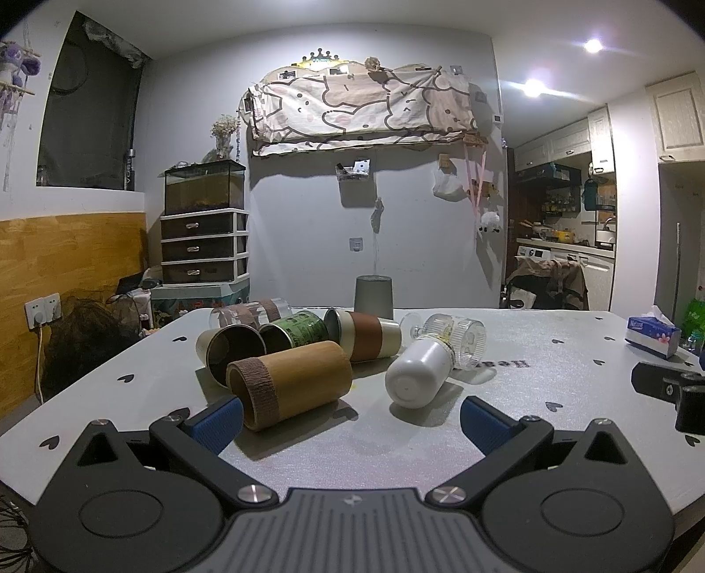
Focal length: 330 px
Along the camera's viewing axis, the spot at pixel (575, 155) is 2.00 meters out.
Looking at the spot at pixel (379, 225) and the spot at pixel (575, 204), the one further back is the spot at pixel (575, 204).
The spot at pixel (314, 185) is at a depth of 1.30 meters.
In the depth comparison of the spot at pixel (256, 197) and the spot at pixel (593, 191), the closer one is the spot at pixel (256, 197).
